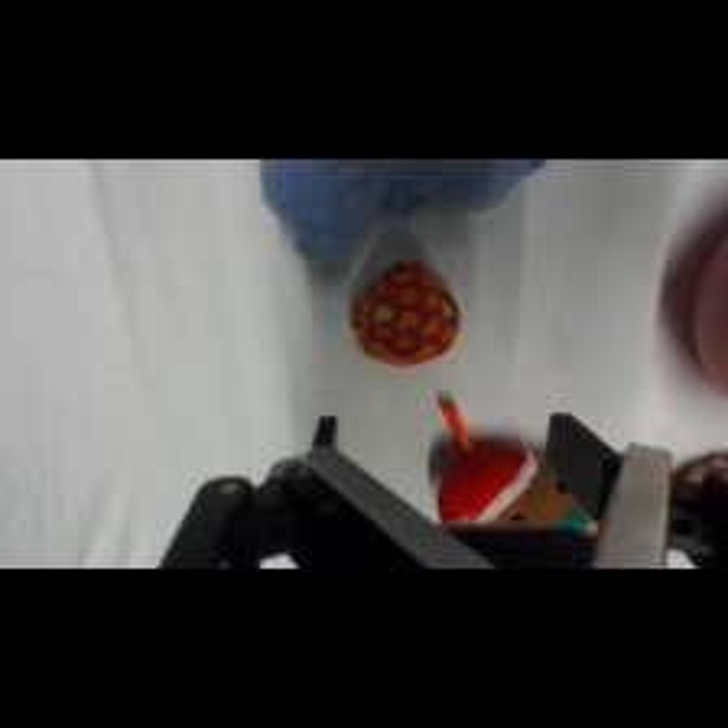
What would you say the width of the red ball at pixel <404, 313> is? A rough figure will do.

Somewhere near 6 cm.

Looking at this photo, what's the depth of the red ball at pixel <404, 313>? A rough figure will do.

Roughly 22 cm.

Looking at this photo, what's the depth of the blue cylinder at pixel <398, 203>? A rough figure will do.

The blue cylinder at pixel <398, 203> sits about 22 cm away.

